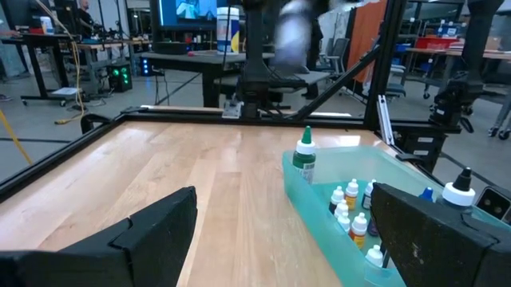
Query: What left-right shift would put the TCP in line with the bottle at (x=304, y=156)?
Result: Right by 60 mm.
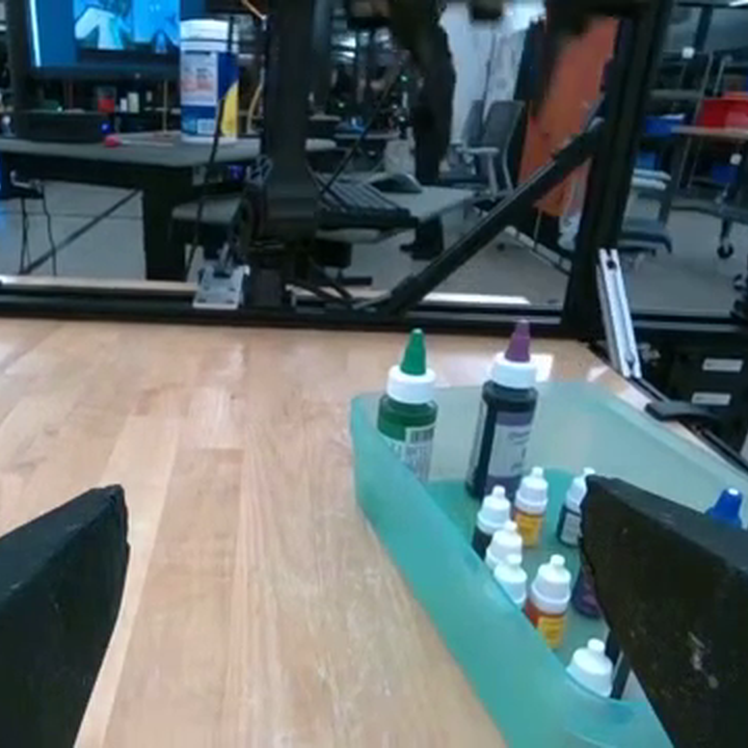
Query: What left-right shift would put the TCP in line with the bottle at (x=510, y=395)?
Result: Right by 124 mm.
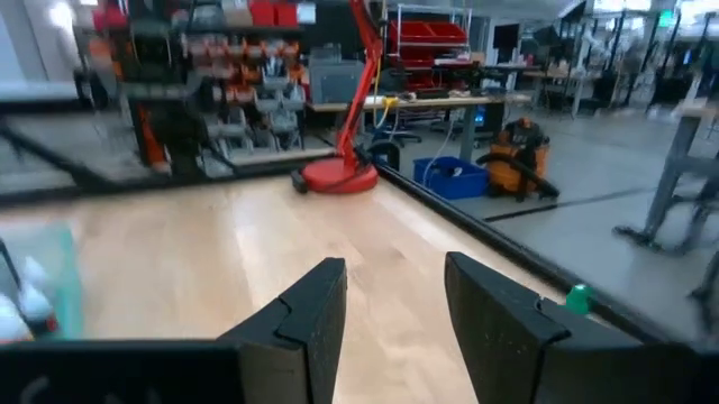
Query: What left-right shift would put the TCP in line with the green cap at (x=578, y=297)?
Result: Right by 106 mm.
